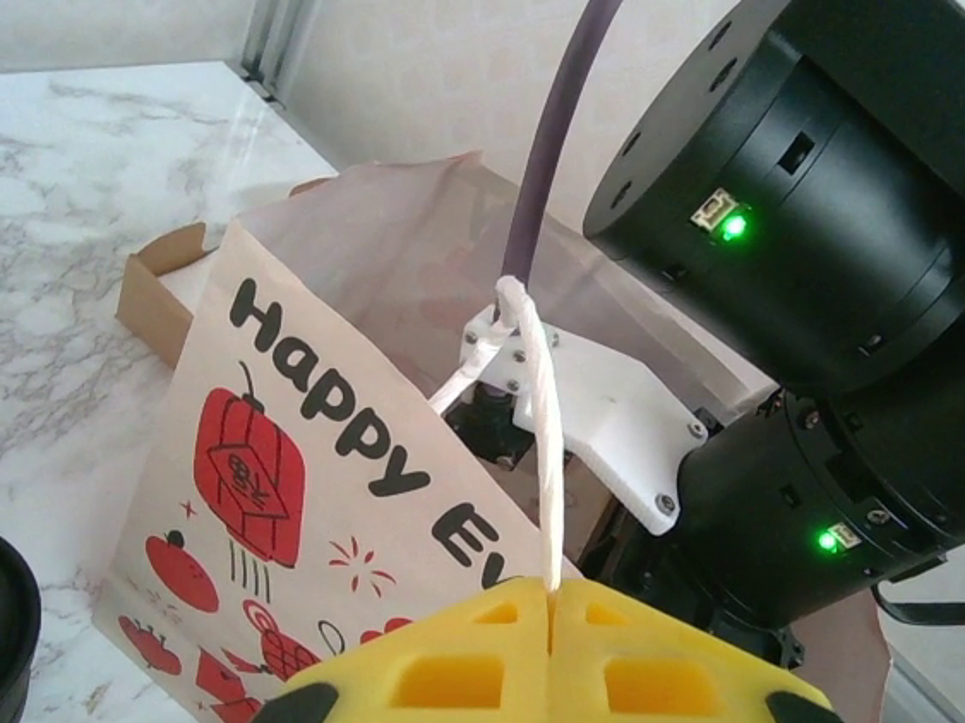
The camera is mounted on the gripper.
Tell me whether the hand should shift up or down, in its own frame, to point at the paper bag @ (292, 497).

down

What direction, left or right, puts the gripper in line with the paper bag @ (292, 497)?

left

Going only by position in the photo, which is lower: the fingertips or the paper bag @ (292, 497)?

the fingertips

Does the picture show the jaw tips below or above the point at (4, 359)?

below

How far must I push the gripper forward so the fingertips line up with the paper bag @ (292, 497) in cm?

8.3 cm

